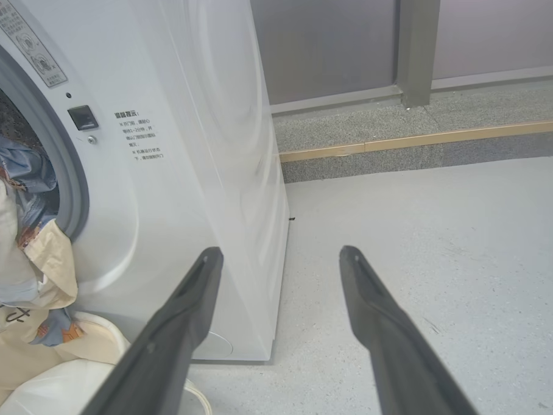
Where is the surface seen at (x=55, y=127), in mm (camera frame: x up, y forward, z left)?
(81, 301, 223)

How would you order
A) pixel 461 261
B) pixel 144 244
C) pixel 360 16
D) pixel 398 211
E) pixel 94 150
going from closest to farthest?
pixel 94 150 < pixel 144 244 < pixel 461 261 < pixel 398 211 < pixel 360 16

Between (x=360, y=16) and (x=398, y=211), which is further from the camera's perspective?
(x=360, y=16)

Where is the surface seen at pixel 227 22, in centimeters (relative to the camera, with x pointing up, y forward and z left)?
(25.4, 41.3, 6.8)

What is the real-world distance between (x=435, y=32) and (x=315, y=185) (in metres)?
0.61

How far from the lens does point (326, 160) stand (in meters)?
0.97

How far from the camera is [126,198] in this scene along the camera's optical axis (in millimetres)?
343

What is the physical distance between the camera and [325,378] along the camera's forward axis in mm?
509

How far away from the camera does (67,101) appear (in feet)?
0.93

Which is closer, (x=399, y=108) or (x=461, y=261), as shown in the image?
(x=461, y=261)

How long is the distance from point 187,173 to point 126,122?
70mm

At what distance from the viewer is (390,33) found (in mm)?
1027

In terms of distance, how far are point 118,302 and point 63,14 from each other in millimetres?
373

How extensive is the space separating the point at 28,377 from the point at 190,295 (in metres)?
0.63

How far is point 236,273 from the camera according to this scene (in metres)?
0.40

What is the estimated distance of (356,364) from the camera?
522 mm

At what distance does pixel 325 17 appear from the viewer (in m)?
1.01

